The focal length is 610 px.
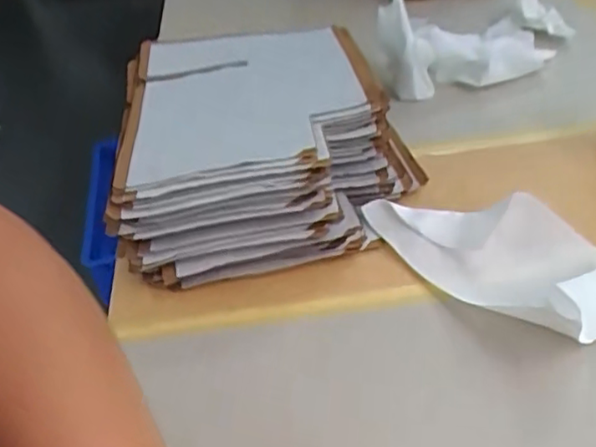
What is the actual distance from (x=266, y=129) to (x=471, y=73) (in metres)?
0.276

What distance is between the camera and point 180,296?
430 mm

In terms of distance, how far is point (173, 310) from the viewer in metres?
0.426

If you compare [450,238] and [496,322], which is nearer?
[496,322]

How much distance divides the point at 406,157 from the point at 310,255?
128mm

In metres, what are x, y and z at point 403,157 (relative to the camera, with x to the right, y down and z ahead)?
(0.084, -0.053, 0.490)

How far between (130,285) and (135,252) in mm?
27

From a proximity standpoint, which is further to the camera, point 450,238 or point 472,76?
point 472,76

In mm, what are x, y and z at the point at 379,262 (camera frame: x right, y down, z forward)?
(58, 28, 437)

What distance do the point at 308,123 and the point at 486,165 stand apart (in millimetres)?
176

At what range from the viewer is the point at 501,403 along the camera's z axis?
0.347 m

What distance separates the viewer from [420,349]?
376 mm

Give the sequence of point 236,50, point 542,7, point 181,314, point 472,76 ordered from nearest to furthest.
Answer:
point 181,314 → point 236,50 → point 472,76 → point 542,7

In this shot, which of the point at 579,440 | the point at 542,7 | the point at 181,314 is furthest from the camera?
the point at 542,7

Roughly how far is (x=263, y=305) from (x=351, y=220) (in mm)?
88

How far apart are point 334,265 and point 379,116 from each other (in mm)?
113

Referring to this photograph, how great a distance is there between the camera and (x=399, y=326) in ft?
1.275

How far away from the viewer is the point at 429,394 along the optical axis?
1.165 ft

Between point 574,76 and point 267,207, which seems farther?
point 574,76

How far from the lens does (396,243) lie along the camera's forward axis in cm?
44.6

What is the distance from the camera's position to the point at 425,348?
1.236 ft

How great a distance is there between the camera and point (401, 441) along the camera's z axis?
33.5 centimetres

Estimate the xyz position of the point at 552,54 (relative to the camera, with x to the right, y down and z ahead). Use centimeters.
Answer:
(26.1, -17.4, 62.7)
